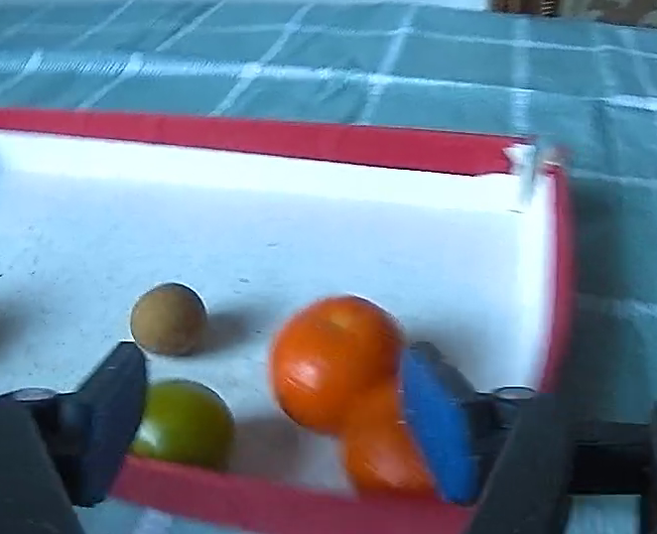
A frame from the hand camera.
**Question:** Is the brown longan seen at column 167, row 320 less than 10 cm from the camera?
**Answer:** no

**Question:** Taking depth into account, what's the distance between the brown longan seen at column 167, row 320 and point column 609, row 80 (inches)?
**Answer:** 13.8

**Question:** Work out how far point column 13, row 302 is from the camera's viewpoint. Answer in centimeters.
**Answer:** 28.3

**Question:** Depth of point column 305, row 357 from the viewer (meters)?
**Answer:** 0.219

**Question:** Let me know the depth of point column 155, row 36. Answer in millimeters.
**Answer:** 559

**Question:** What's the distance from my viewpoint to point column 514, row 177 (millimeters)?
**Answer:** 316

